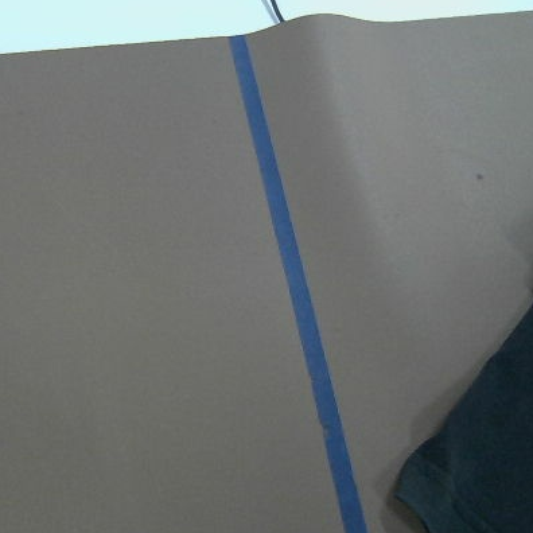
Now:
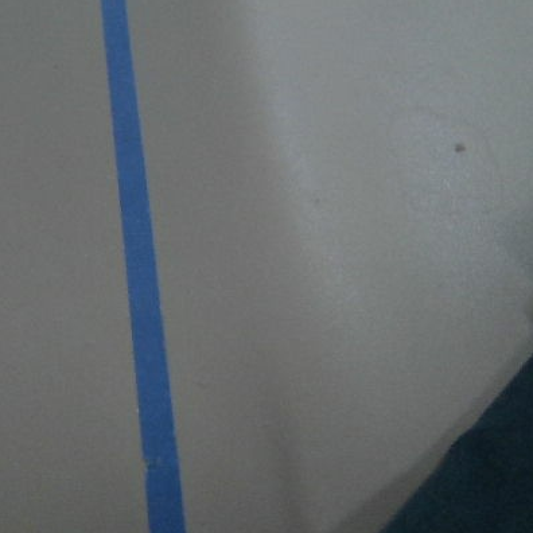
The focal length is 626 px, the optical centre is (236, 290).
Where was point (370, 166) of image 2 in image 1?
[425, 190]
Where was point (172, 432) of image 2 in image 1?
[324, 358]
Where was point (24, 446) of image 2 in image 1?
[237, 368]
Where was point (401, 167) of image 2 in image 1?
[444, 190]
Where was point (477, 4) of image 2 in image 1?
[485, 75]
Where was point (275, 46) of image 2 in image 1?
[356, 106]
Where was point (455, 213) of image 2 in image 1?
[480, 220]
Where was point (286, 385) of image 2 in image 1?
[387, 329]
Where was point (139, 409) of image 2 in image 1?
[302, 345]
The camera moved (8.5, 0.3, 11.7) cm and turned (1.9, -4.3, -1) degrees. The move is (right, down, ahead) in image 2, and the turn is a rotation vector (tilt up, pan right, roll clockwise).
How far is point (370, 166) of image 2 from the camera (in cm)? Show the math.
Same point in image 1: (425, 190)
Lens distortion: small
With the camera's turn undone = (425, 190) rotated by (-1.9, 4.3, 1) degrees = (478, 213)
Disparity in x = 478 − 370 = 108 px
Pixels from centre = 478 − 236 = 242 px
Depth = (focal length × move right − pixels from centre × move ahead) / disparity = (626 × 8.5 − 242 × 11.7) / 108 = (5321 − 2831.4) / 108 = 2489.6 / 108 = 23.1 cm
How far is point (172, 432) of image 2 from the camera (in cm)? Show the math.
Same point in image 1: (324, 358)
Lens distortion: small
With the camera's turn undone = (324, 358) rotated by (-1.9, 4.3, 1) degrees = (372, 382)
Disparity in x = 372 − 172 = 200 px
Pixels from centre = 372 − 236 = 136 px
Depth = (focal length × move right − pixels from centre × move ahead) / disparity = (626 × 8.5 − 136 × 11.7) / 200 = (5321 − 1591.2) / 200 = 3729.8 / 200 = 18.6 cm
